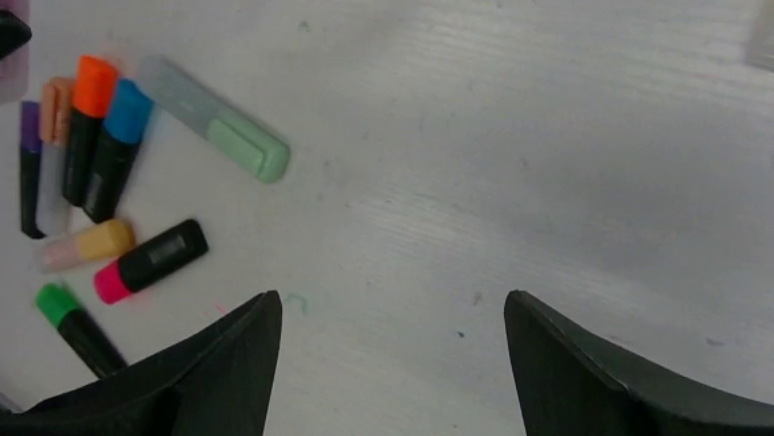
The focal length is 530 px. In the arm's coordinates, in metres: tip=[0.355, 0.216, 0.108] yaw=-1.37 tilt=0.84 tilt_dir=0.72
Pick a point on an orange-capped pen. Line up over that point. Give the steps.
Orange-capped pen: at (96, 73)
Spot straight below the gripper: (501, 221)
Error right in the picture ≈ -0.260 m
Error up in the picture ≈ 0.072 m
Picture right, in the arm's axes = (cos(yaw), sin(yaw)) = (cos(-1.37), sin(-1.37)) = (0.199, -0.980)
Picture up, in the arm's axes = (-sin(yaw), cos(yaw)) = (0.980, 0.199)
Move = error right × picture right + error up × picture up = -0.260 × (0.199, -0.980) + 0.072 × (0.980, 0.199) = (0.019, 0.269) m
Goal = tip + move = (0.355, 0.216) + (0.019, 0.269) = (0.374, 0.485) m
Length of the move = √(0.019² + 0.269²) = 0.270 m
Lined up before the move (within 0.02 m)? 0.270 ≥ 0.02, so no
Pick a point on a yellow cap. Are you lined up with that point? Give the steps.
Yellow cap: at (108, 238)
Spot straight below the gripper: (501, 221)
Error right in the picture ≈ -0.259 m
Error up in the picture ≈ -0.034 m
Picture right, in the arm's axes = (cos(yaw), sin(yaw)) = (cos(-1.37), sin(-1.37)) = (0.199, -0.980)
Picture up, in the arm's axes = (-sin(yaw), cos(yaw)) = (0.980, 0.199)
Move = error right × picture right + error up × picture up = -0.259 × (0.199, -0.980) + (-0.034) × (0.980, 0.199) = (-0.085, 0.247) m
Goal = tip + move = (0.355, 0.216) + (-0.085, 0.247) = (0.270, 0.463) m
Length of the move = √((-0.085)² + 0.247²) = 0.261 m
Lined up (within 0.02 m)? 0.261 ≥ 0.02, so no
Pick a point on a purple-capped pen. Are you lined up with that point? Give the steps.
Purple-capped pen: at (30, 109)
Spot straight below the gripper: (501, 221)
Error right in the picture ≈ -0.344 m
Error up in the picture ≈ 0.051 m
Picture right, in the arm's axes = (cos(yaw), sin(yaw)) = (cos(-1.37), sin(-1.37)) = (0.199, -0.980)
Picture up, in the arm's axes = (-sin(yaw), cos(yaw)) = (0.980, 0.199)
Move = error right × picture right + error up × picture up = -0.344 × (0.199, -0.980) + 0.051 × (0.980, 0.199) = (-0.018, 0.347) m
Goal = tip + move = (0.355, 0.216) + (-0.018, 0.347) = (0.337, 0.563) m
Length of the move = √((-0.018)² + 0.347²) = 0.347 m
Lined up (within 0.02 m)? 0.347 ≥ 0.02, so no
